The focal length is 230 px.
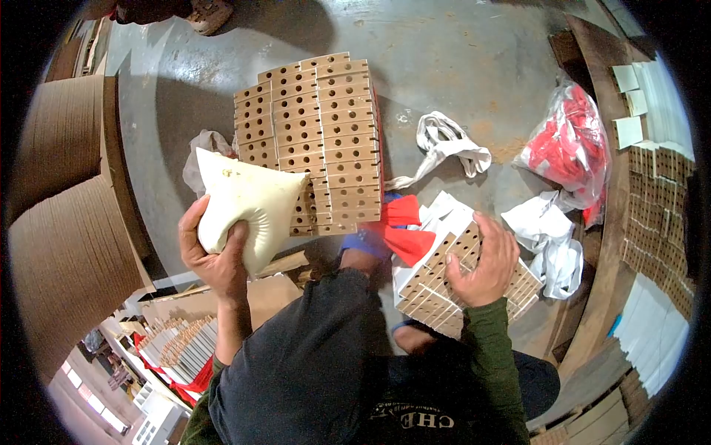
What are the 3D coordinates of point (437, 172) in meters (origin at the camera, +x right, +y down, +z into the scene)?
(0.162, -0.110, 0.428)

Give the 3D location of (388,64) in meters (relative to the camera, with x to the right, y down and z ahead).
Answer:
(0.063, -0.321, 0.362)

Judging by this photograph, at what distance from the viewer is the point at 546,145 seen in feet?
0.990

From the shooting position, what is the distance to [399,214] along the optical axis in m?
0.323

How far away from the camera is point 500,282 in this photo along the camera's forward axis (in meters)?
0.263

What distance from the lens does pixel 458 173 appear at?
42.2cm

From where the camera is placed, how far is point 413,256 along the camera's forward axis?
32.0cm

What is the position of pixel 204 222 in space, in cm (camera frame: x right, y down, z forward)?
(-14.3, -0.4, 17.9)

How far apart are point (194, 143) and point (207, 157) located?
0.355 metres

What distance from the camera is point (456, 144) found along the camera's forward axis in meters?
0.368

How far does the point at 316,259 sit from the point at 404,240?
9.65 inches

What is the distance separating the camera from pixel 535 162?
0.341 meters

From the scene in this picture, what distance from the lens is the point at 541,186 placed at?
394 mm

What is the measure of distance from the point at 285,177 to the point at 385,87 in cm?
30.0

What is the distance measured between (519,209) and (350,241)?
0.388 meters

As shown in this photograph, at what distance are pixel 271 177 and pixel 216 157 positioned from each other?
6.0 cm

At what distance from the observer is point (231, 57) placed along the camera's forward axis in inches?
14.87
